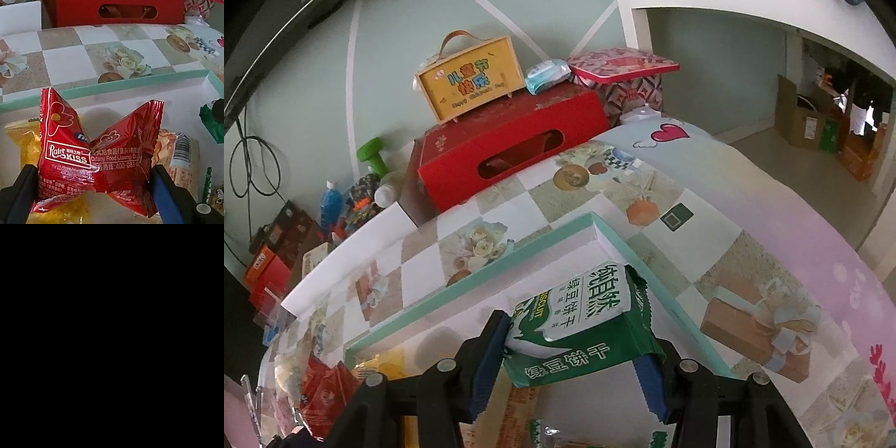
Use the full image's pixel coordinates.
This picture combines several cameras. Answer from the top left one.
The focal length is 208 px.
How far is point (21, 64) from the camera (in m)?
0.265
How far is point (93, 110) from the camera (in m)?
0.232
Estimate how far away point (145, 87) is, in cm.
24.6
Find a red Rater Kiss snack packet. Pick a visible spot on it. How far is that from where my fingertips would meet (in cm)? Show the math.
Where the fingertips would meet: pixel (91, 169), depth ≈ 13.1 cm
Red Rater Kiss snack packet: pixel (98, 153), depth ≈ 9.4 cm
Ahead = object depth - fingertip depth = 9.4 - 13.1 = -3.7 cm
Right of the fingertips ≈ 0.3 cm
Down from the fingertips ≈ -1.7 cm
Straight-line distance = sqrt(ahead^2 + right^2 + down^2) = sqrt((-3.7)^2 + 0.3^2 + (-1.7)^2) = 4.1 cm
